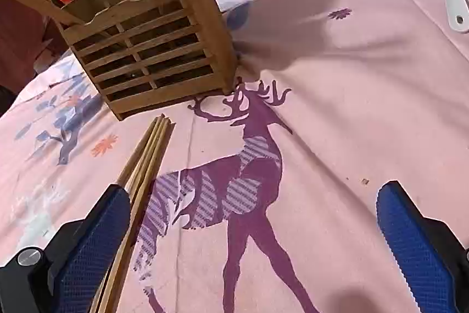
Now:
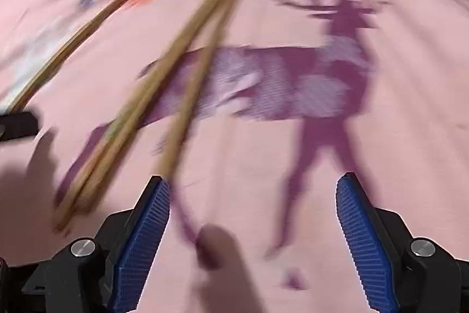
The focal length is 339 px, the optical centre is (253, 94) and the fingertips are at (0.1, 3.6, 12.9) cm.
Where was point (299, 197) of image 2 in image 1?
[235, 279]
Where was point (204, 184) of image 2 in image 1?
[170, 285]
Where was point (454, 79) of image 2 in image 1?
[355, 139]
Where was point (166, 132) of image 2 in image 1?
[139, 253]
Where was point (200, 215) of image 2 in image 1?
[170, 307]
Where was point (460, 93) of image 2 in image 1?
[362, 150]
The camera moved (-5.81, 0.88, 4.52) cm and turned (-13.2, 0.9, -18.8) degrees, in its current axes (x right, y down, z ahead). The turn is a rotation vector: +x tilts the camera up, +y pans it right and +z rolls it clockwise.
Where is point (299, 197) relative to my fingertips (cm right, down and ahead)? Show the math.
In image 1: (235, 279)
Lens distortion: too large to triangulate
Depth ~ 13.9 cm
Right of the camera ~ 1.9 cm
Down from the camera ~ 4.4 cm
Offset = (right, down, depth) - fingertips = (1.9, 4.4, 13.9) - (0.1, 3.6, 12.9) = (1.8, 0.8, 1.0) cm
Between the fingers? maybe
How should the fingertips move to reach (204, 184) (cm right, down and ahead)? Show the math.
In image 1: (170, 285)
Lens distortion: too large to triangulate
Depth ~ 14.9 cm
Right of the camera ~ -2.3 cm
Down from the camera ~ 4.1 cm
Offset = (right, down, depth) - fingertips = (-2.3, 4.1, 14.9) - (0.1, 3.6, 12.9) = (-2.4, 0.5, 2.0) cm
Between the fingers? no
